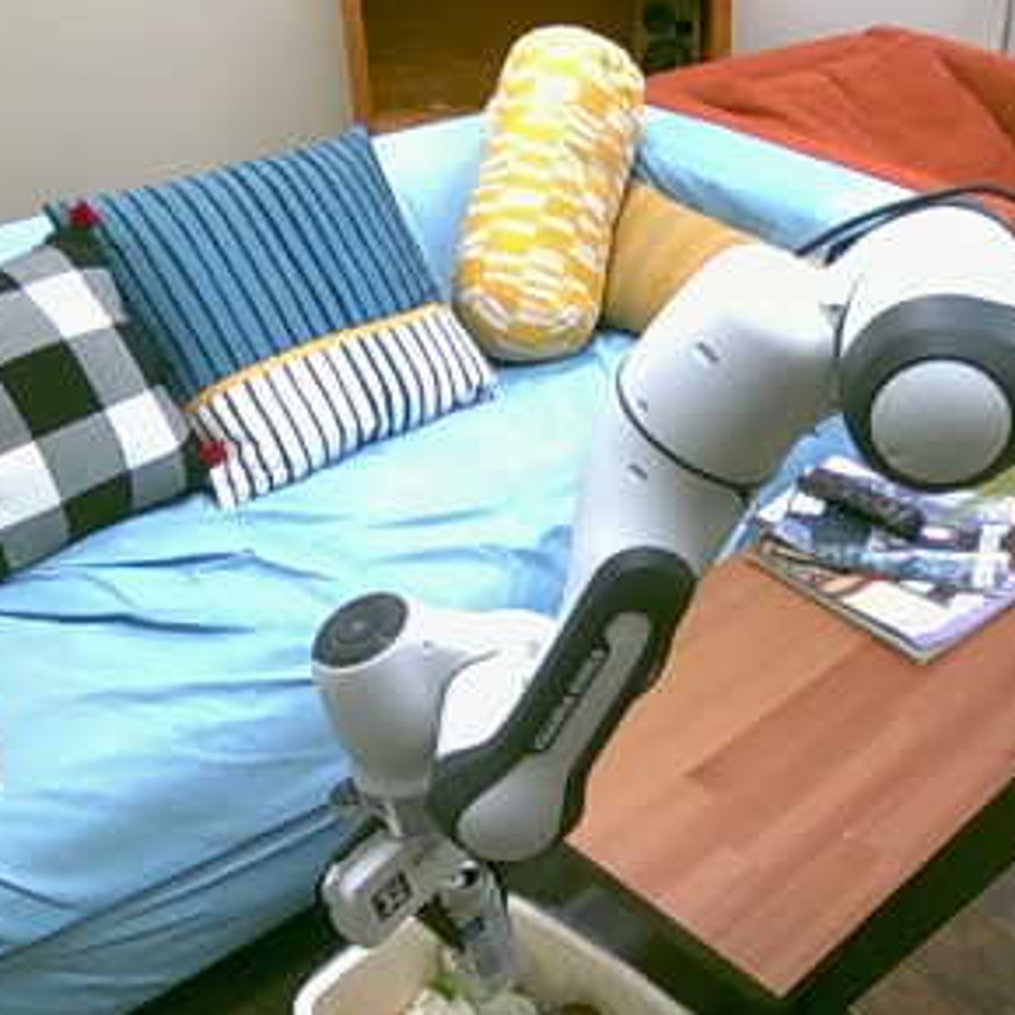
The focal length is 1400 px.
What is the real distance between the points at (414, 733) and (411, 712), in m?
0.018
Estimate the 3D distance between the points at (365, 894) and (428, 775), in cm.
10.6
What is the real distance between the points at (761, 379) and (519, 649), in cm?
27.4
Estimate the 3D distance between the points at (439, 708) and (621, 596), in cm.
20.6
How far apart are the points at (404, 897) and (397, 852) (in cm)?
4.6
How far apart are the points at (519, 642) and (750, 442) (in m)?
0.241
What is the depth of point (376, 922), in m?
1.016
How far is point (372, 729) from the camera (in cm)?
92.2
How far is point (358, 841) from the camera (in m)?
0.990
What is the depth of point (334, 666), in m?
0.903
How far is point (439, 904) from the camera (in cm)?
107.9
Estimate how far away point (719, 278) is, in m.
0.767
